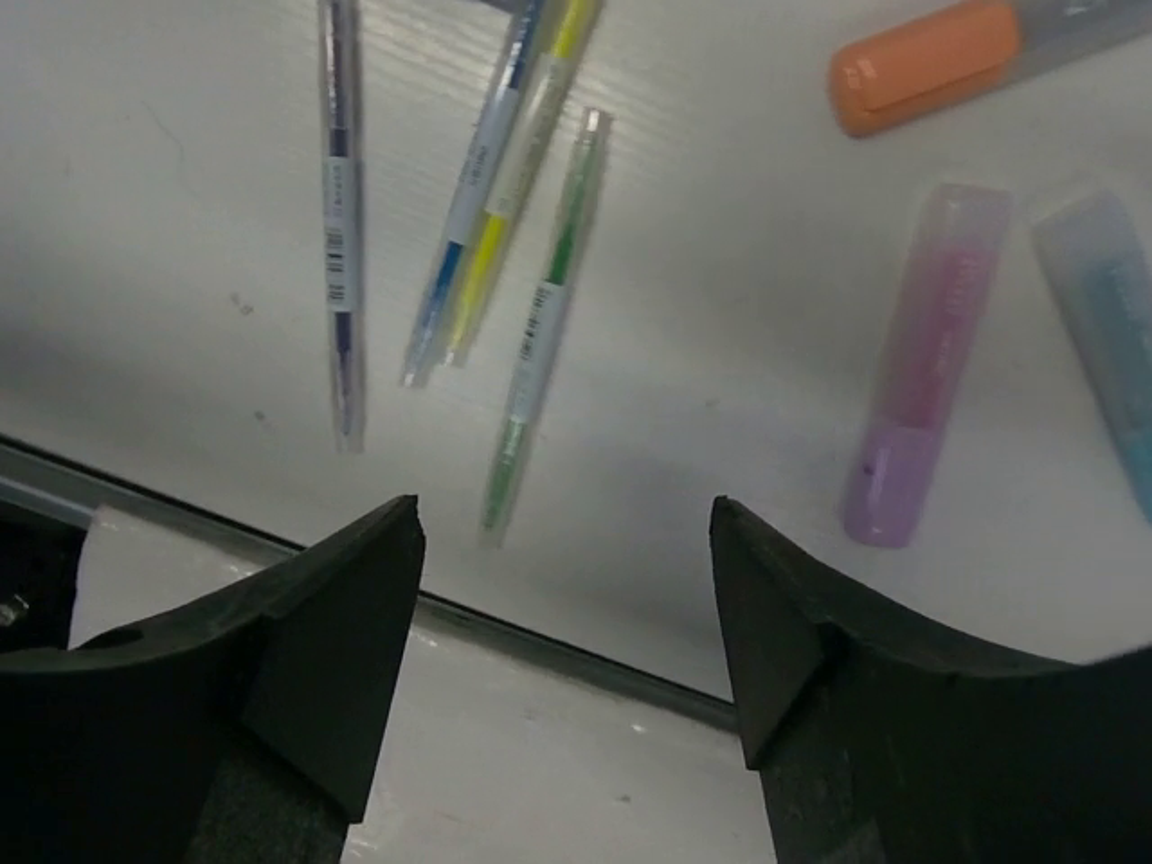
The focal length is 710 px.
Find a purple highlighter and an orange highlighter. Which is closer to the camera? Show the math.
Purple highlighter: pixel (922, 387), depth ≈ 21.9 cm
Orange highlighter: pixel (936, 63), depth ≈ 18.7 cm
Comparison: 18.7 < 21.9
Closer to the camera: orange highlighter
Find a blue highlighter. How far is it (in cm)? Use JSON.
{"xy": [1109, 308], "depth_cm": 20.7}
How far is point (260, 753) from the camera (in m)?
0.078
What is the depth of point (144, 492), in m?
0.270
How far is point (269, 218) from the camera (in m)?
0.231
